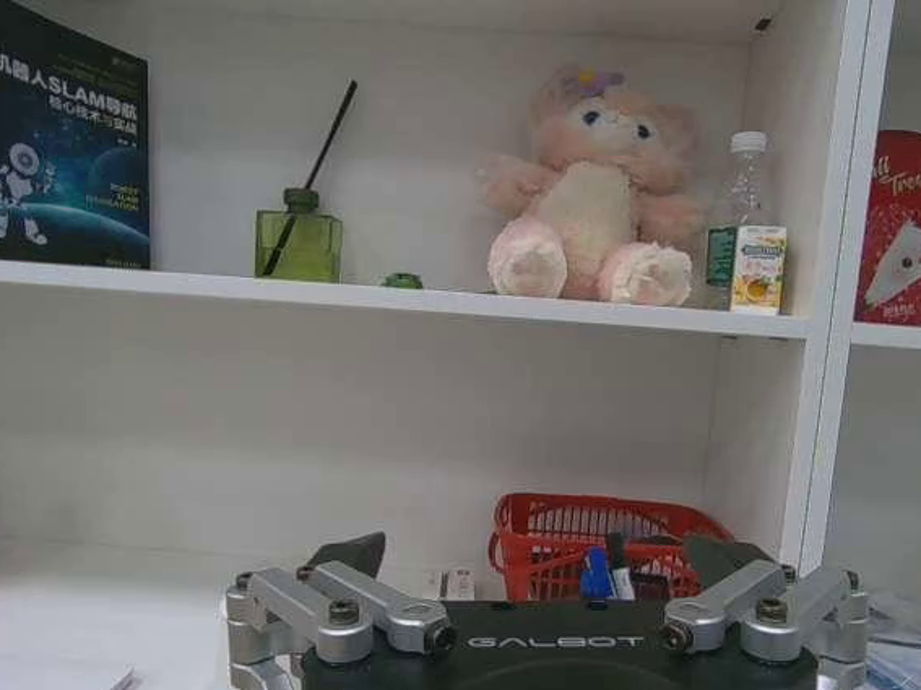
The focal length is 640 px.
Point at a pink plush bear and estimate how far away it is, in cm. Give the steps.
Location: (600, 228)
Opposite edges: (484, 176), (674, 190)
Span in the image = √((674 − 484)² + (190 − 176)²) = 191 px
Actual span ≈ 20.6 cm
Depth = focal length × actual span / span in the image = 640 × 20.6 / 191 = 69.0 cm
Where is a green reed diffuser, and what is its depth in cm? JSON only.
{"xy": [296, 239], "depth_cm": 73.4}
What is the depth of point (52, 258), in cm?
66.0
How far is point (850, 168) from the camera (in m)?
0.525
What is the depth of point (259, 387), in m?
0.794
